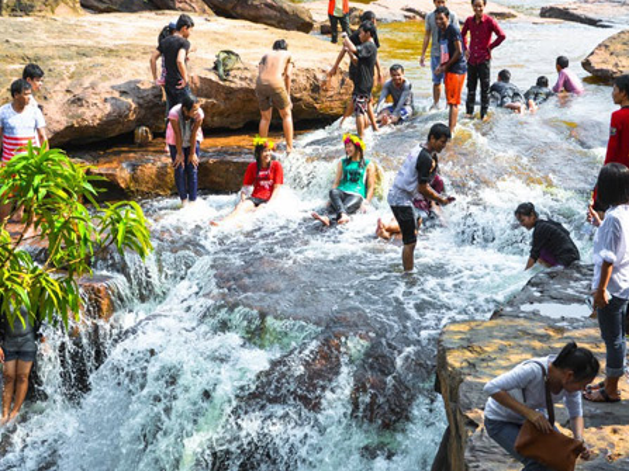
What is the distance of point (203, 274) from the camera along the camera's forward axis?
9230 millimetres

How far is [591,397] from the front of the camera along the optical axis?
534 centimetres

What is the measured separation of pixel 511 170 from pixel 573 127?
2335mm

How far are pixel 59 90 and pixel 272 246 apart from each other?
4.68 m

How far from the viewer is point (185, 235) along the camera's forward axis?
33.4ft

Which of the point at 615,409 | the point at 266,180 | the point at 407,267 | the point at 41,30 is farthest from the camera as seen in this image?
the point at 41,30

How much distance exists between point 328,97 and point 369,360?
7.76 m

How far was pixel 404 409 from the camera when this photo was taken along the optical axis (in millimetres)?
7057

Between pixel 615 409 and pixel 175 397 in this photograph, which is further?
pixel 175 397

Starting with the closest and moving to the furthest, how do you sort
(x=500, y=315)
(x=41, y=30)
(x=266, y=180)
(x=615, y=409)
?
(x=615, y=409) < (x=500, y=315) < (x=266, y=180) < (x=41, y=30)

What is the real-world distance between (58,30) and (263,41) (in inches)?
144

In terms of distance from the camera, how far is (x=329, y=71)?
13795mm

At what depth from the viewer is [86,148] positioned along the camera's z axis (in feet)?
42.0

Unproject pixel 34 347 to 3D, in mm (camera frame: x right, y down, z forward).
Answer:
(-2746, 1107, 8152)

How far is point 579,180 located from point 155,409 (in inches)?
258

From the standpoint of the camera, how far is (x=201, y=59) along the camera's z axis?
45.3 ft

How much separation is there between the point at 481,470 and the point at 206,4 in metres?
16.1

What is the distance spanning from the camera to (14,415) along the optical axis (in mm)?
8119

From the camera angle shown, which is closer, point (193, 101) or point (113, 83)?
point (193, 101)

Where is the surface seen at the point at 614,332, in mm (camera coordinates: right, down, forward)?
(1913, 620, 5107)

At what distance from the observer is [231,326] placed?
8.09m

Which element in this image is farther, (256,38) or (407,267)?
(256,38)

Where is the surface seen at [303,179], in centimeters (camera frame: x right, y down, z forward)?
(-16, -81, 1171)
